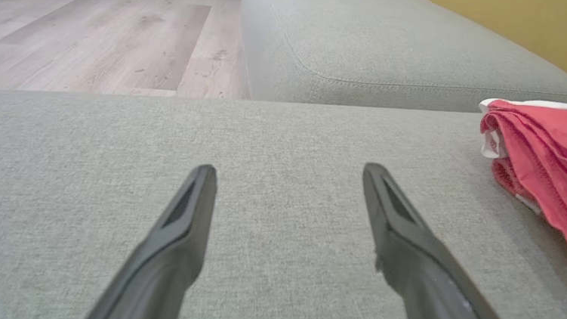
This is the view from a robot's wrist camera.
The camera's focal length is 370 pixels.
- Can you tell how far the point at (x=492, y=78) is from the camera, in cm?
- It's 57.9 centimeters away.
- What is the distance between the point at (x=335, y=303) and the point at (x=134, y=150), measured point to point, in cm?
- The distance is about 16.5 centimeters.
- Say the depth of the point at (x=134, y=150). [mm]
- The point at (x=134, y=150) sits about 250 millimeters away.
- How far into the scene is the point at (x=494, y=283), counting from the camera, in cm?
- 18.0 centimeters.
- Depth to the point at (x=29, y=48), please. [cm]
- 130.2 centimeters or so.
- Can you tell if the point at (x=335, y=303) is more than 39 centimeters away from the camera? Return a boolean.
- false
